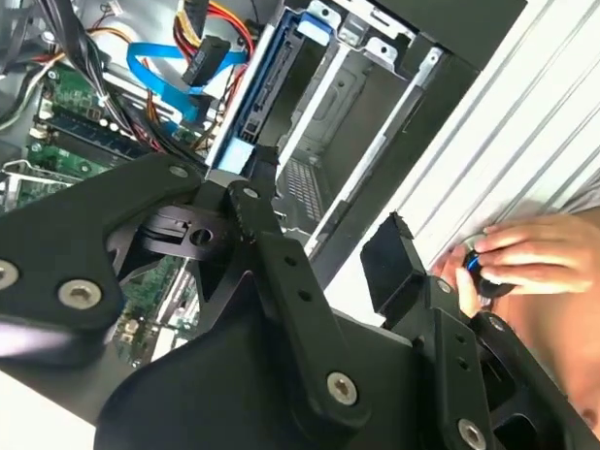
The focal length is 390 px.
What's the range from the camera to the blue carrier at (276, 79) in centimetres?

about 20.8 cm

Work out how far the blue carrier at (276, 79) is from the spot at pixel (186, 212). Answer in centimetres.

about 13.6 cm

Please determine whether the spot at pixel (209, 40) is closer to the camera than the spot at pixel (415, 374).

nope

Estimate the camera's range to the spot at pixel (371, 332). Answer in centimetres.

about 8.8 cm

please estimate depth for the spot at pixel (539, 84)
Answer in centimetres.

about 37.5 cm

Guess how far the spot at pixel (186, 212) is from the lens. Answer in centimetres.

about 9.7 cm

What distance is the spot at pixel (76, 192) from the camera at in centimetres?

about 7.9 cm

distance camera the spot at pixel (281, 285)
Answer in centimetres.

about 7.7 cm

